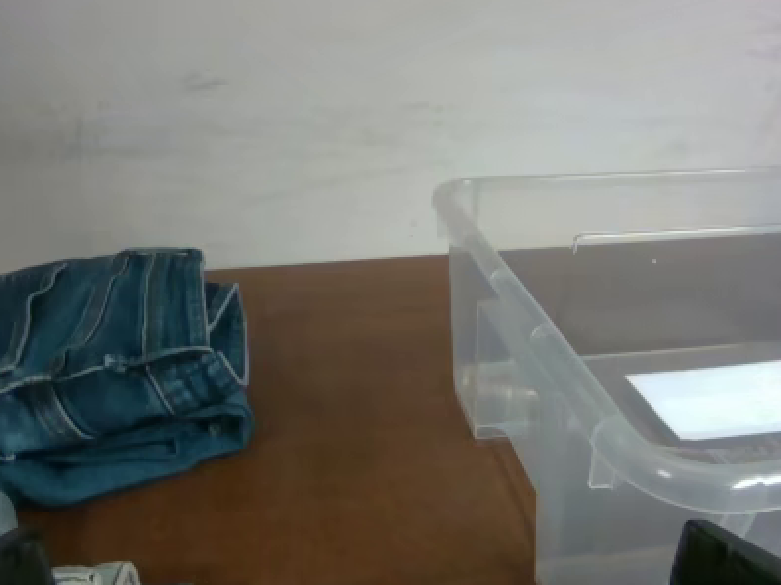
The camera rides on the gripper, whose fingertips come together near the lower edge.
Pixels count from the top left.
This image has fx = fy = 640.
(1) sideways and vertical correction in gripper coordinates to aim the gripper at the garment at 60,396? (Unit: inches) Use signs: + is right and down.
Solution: -6, 4
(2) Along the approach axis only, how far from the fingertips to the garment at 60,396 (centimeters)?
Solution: 20
